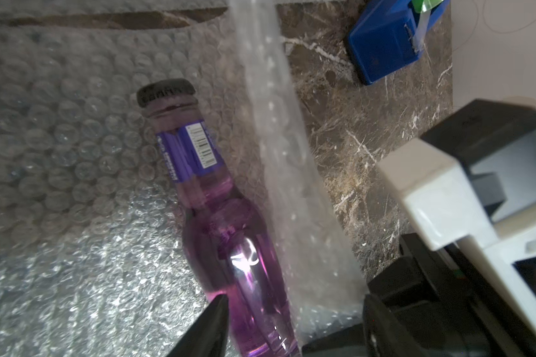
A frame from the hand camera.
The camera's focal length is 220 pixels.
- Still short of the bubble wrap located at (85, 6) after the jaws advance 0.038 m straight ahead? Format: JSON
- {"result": true}
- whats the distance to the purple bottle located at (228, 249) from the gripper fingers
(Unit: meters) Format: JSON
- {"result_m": 0.050}
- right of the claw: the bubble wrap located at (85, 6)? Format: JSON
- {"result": false}
